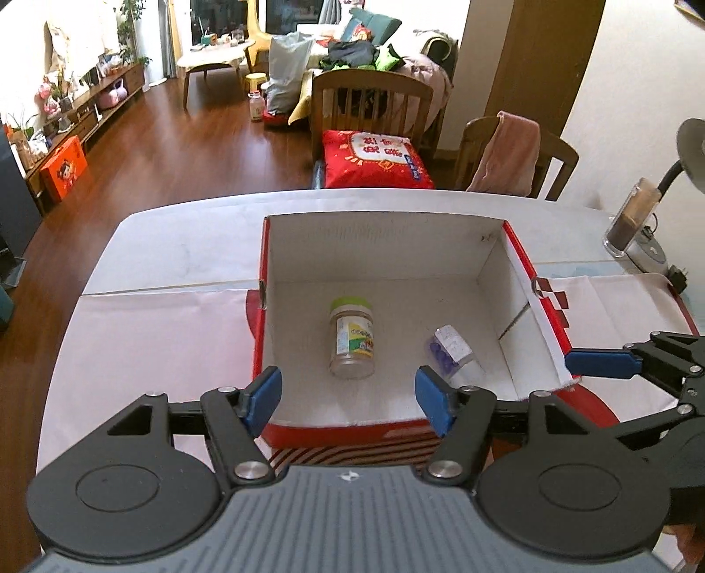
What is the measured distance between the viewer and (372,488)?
0.183 ft

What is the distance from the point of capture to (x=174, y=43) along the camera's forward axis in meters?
2.899

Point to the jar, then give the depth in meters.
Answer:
(353, 337), 0.317 meters

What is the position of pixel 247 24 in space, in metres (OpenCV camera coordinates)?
(-1.304, -3.493, 3.045)

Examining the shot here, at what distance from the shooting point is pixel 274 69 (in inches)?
75.99

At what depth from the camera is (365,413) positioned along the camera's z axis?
12.35 inches

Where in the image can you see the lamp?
(692, 154)

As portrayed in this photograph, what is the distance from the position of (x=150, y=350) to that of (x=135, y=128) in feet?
10.202

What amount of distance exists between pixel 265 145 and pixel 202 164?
0.458 metres

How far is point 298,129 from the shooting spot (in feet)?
7.398

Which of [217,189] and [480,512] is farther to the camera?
[217,189]

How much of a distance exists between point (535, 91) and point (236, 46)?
2961 millimetres

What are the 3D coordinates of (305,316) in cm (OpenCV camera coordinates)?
(-4.9, 2.5, 37.6)

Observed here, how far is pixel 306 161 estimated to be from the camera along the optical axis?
1964 mm

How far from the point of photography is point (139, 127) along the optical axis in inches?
91.08

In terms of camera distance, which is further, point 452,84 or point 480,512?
point 452,84

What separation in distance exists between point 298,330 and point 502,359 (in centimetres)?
24.4

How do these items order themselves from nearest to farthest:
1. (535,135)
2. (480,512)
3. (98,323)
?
1. (480,512)
2. (98,323)
3. (535,135)

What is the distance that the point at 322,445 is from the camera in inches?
10.97
